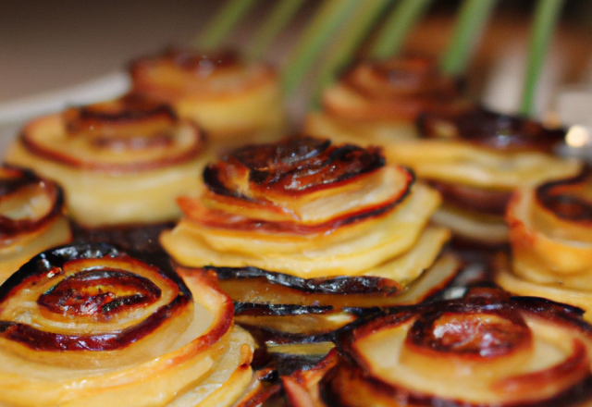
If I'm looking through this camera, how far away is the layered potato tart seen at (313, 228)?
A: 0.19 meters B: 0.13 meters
A
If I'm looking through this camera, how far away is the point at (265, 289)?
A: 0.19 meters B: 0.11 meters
A
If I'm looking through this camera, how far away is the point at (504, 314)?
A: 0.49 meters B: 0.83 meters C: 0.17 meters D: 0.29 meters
C
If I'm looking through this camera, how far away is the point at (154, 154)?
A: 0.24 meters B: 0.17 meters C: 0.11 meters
A
